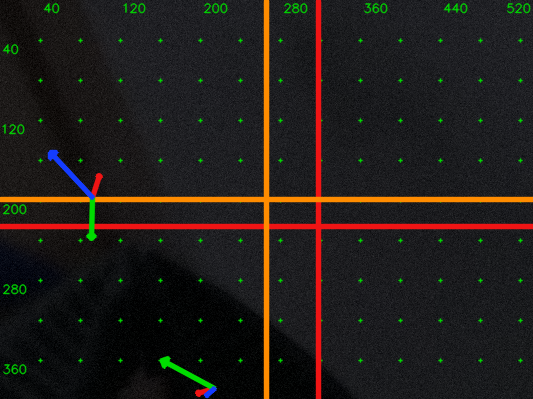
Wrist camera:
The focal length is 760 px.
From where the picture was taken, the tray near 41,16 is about 13.3cm away.
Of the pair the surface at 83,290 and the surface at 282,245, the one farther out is the surface at 282,245.
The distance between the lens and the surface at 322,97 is 14.9cm.
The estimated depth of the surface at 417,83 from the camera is 15.4cm.
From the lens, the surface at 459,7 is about 15.8cm away.
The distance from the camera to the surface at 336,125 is 14.9cm.
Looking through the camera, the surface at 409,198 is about 15.2cm away.
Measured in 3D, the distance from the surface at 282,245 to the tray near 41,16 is 6.1cm.
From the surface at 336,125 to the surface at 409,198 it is 2.0cm.
